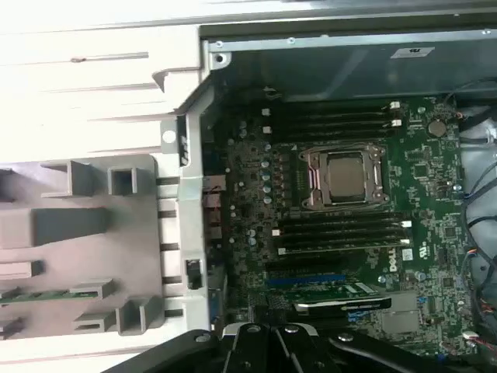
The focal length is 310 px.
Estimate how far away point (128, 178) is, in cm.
35.2
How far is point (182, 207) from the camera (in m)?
0.205
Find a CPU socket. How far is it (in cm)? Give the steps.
Position in the image: (344, 171)
Endpoints: (310, 179), (380, 174)
Size in the image = sqrt((380 - 310)^2 + (179 - 174)^2) = 70 px
Physical size: about 8.3 cm
Depth = focal length * physical size / size in the image = 310 * 8.3 / 70 = 36.8 cm
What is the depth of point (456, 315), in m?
0.357
